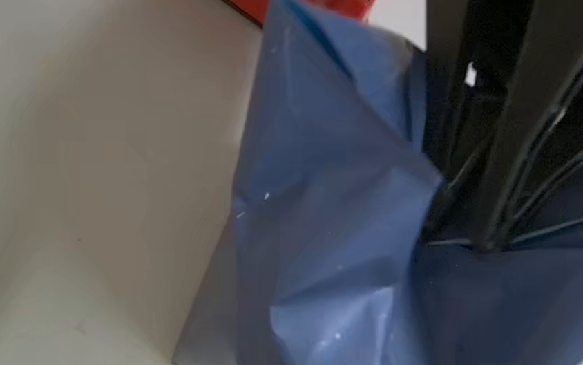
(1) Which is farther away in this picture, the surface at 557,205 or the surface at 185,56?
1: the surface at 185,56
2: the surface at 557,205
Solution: 1
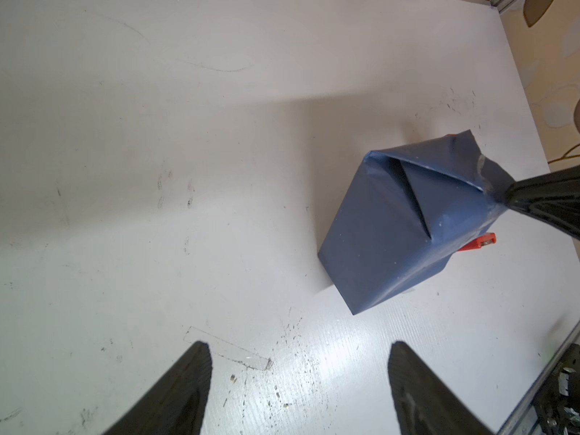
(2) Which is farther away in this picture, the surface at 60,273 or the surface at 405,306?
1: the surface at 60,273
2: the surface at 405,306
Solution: 2
